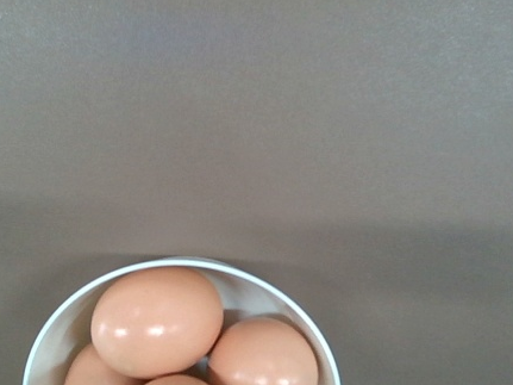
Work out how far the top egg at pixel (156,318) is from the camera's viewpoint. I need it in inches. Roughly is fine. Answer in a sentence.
From the viewpoint of this photo, the top egg at pixel (156,318) is 6 inches away.
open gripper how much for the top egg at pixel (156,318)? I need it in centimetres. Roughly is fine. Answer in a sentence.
The real-world width of the top egg at pixel (156,318) is close to 5 centimetres.
